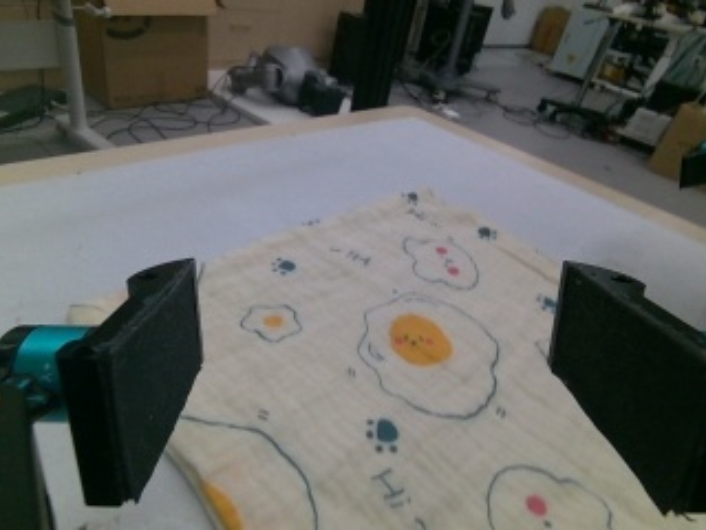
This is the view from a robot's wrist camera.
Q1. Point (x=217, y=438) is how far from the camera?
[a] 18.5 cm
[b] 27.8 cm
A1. a

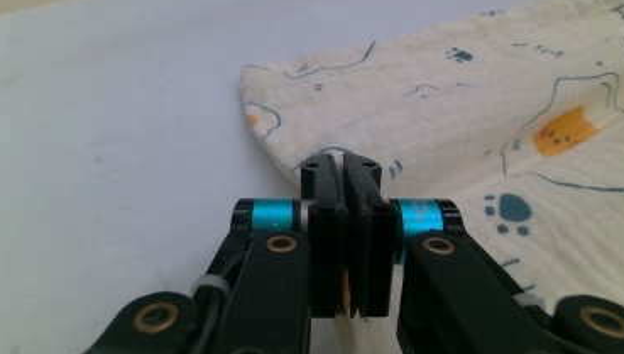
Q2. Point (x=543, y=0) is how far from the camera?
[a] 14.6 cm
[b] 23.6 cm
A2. b

